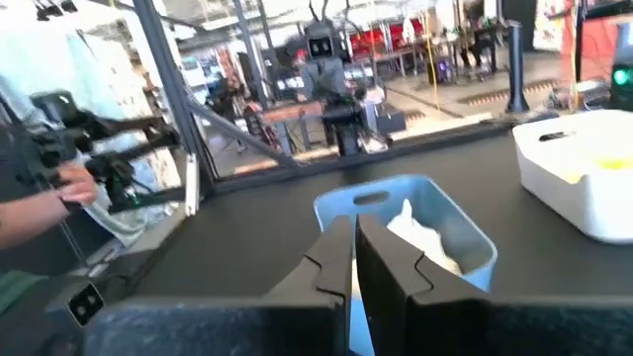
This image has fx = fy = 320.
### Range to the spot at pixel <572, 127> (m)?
About 0.47 m.

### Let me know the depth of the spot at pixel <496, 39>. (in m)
About 4.35 m.

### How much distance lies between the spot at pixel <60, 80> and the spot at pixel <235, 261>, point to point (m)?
About 2.89 m.

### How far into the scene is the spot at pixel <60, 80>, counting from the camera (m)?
About 2.49 m.

